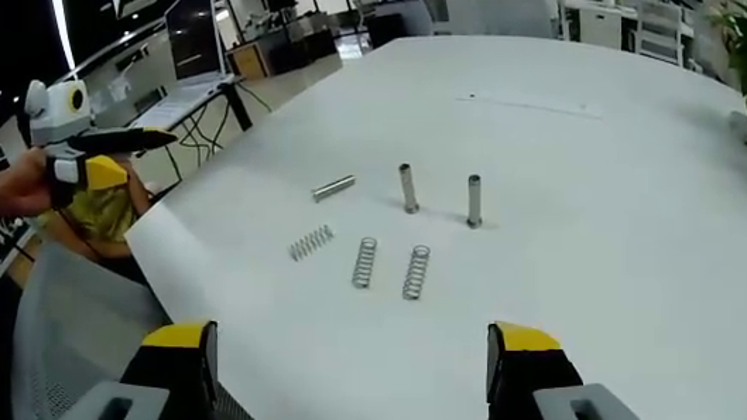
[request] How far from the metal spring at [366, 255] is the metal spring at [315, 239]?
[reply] approx. 6.8 cm
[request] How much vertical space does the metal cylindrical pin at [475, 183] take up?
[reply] approx. 5.4 cm
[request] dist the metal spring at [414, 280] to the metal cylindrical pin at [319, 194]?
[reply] approx. 18.3 cm
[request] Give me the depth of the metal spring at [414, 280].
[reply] approx. 25.9 cm
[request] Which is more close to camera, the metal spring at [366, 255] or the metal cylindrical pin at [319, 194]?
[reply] the metal spring
